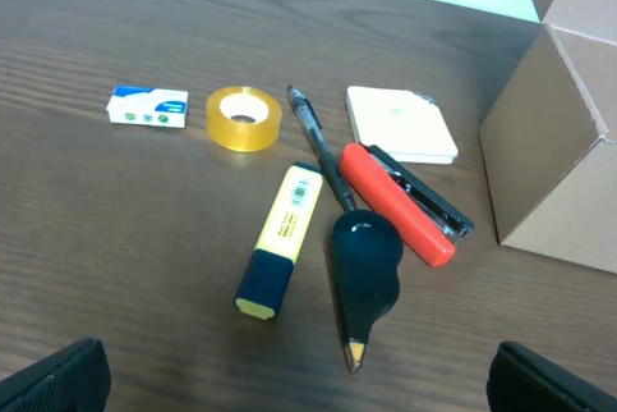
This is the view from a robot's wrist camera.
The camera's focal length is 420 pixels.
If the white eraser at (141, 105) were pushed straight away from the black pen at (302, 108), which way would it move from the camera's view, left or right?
Left

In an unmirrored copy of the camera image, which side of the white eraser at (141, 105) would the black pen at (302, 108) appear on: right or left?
Right

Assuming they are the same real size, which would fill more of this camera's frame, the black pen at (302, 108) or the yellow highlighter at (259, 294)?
The yellow highlighter

